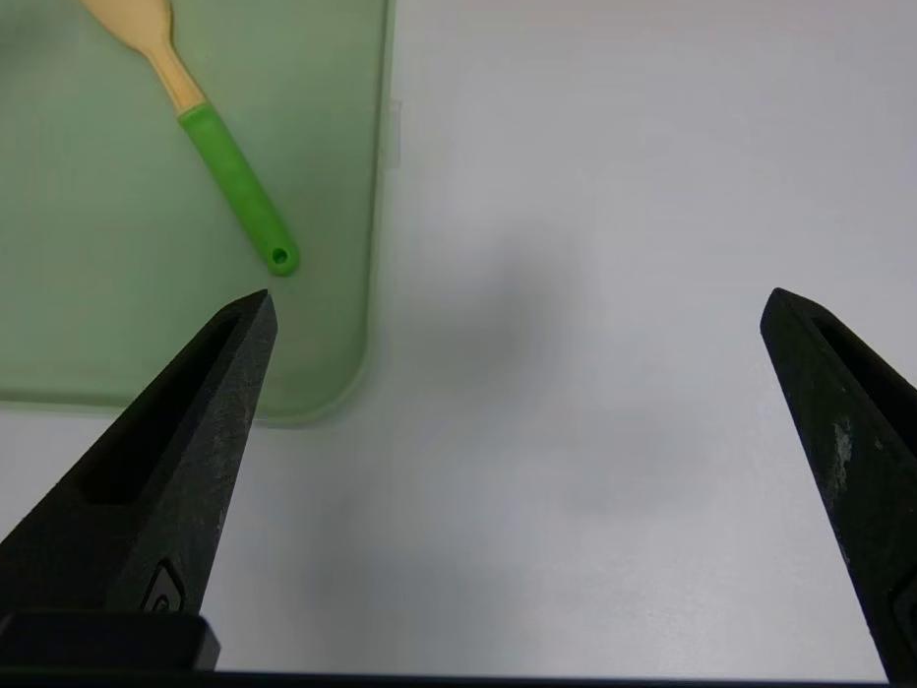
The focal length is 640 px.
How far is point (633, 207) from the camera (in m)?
0.269
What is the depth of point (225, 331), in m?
0.099
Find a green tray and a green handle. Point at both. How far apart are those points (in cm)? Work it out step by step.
Green tray: pixel (38, 246), depth ~ 27.7 cm
Green handle: pixel (201, 120), depth ~ 26.7 cm
Gap in the image plane ~ 9.1 cm
Depth gap = 27.7 - 26.7 = 1.0 cm
Straight-line distance = sqrt(gap in the image plane**2 + depth gap**2) = sqrt(9.1**2 + 1.0**2) = 9.2 cm
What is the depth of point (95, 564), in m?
0.062
